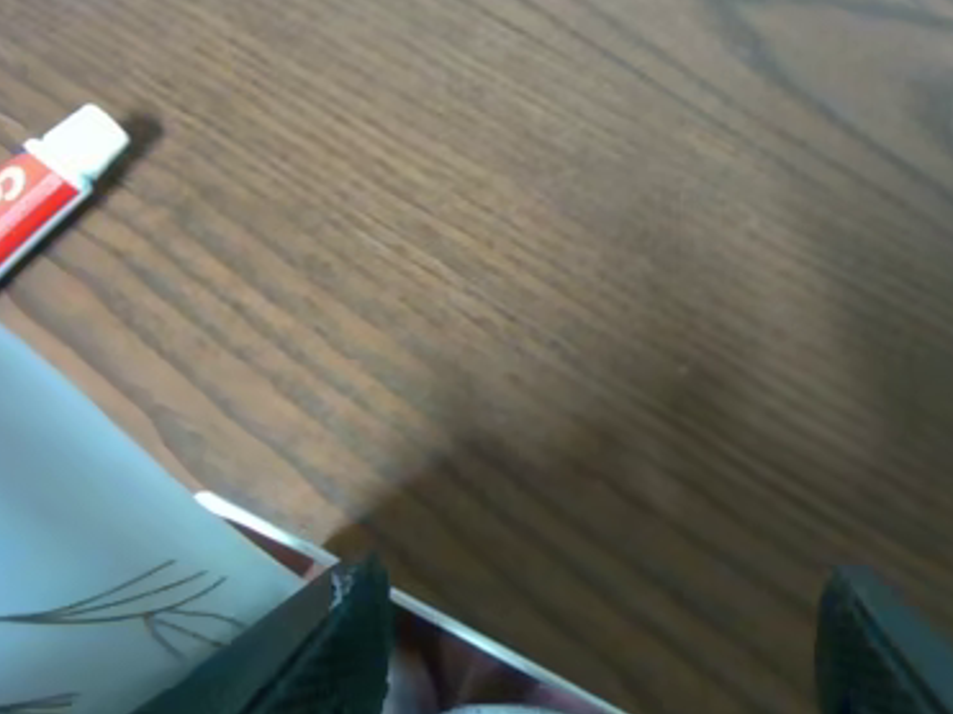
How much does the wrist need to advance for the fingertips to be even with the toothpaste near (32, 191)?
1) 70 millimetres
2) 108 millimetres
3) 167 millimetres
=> 3)
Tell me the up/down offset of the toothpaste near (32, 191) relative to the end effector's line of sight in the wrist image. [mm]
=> 5 millimetres up
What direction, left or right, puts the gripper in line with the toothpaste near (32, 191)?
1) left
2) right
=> 1)
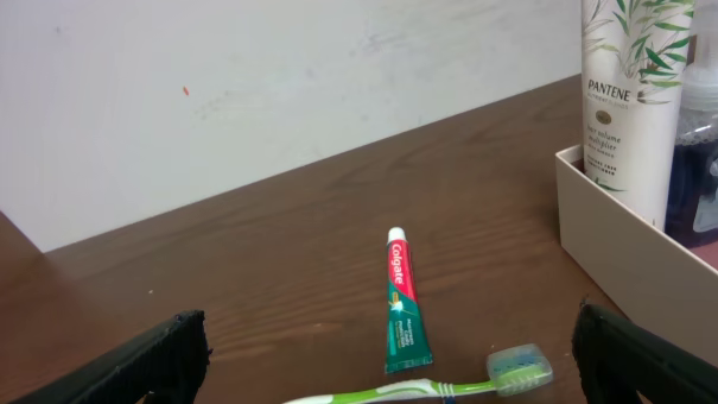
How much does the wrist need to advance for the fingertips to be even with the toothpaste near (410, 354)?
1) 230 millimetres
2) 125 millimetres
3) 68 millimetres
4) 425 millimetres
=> 2)
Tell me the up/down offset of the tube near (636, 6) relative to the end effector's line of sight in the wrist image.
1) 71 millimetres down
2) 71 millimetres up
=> 2)
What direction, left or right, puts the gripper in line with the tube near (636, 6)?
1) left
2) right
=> 2)
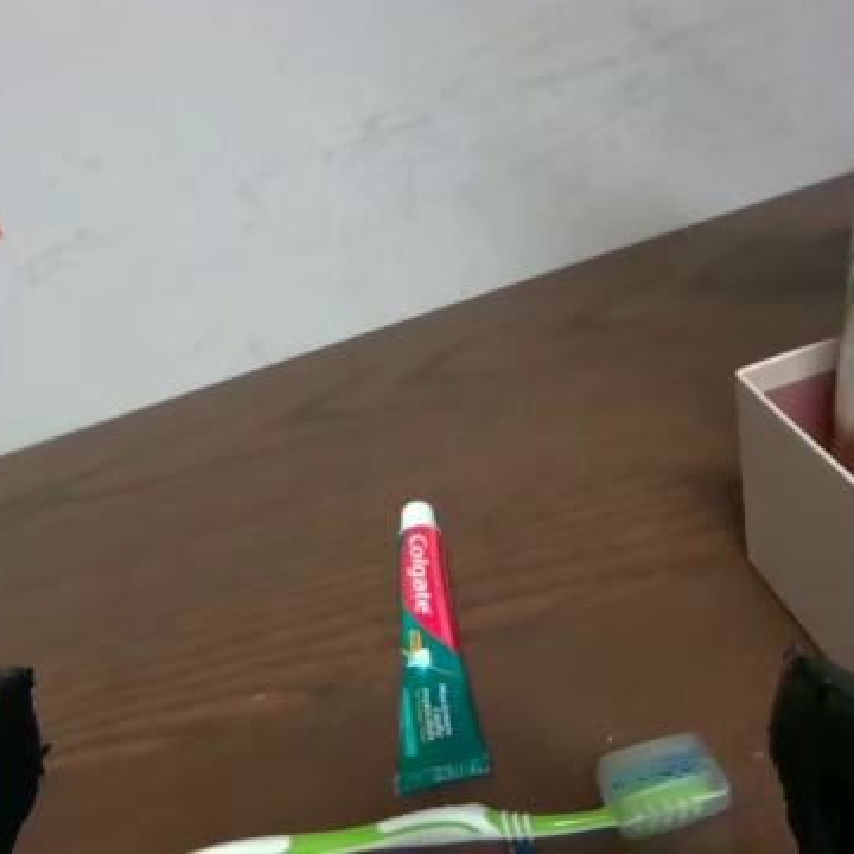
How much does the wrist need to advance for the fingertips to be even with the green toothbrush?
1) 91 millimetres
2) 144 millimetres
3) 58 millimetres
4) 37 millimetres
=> 1)
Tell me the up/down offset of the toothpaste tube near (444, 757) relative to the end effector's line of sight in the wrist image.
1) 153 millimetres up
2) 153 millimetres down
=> 2)
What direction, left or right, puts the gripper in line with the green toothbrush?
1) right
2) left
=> 1)
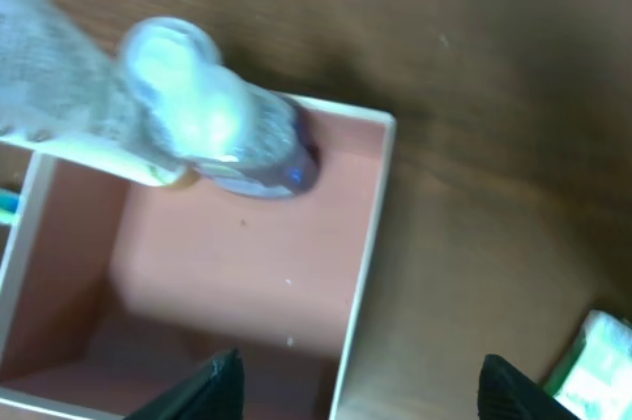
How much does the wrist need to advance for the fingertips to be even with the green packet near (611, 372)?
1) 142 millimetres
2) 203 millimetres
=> 1)
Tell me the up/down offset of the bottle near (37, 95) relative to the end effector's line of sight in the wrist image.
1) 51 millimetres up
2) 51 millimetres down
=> 1)
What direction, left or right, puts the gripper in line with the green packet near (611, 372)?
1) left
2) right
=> 2)
